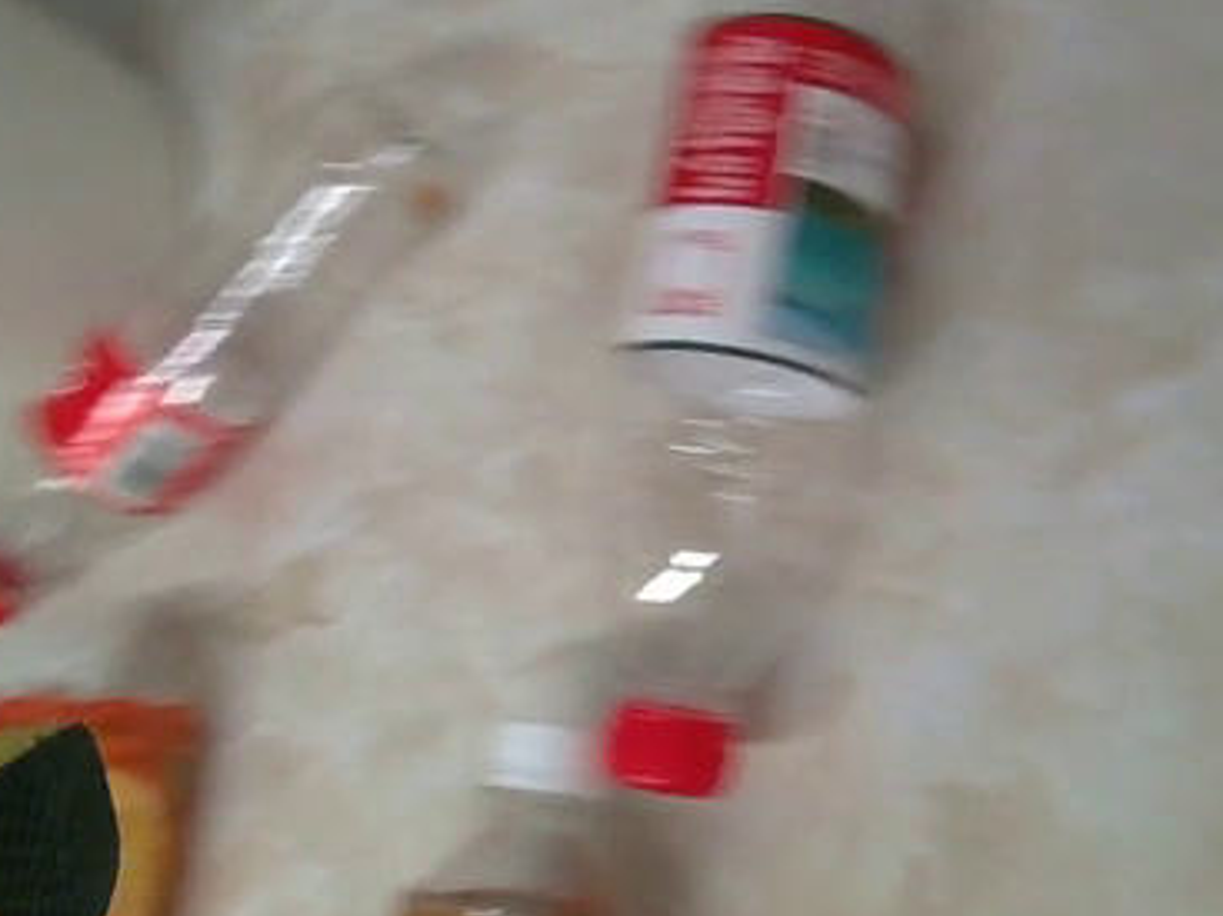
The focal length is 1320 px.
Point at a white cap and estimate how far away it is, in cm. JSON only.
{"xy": [541, 757], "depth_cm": 31.6}
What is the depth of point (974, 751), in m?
0.309
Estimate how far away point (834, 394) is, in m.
0.322
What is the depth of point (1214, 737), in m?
0.284
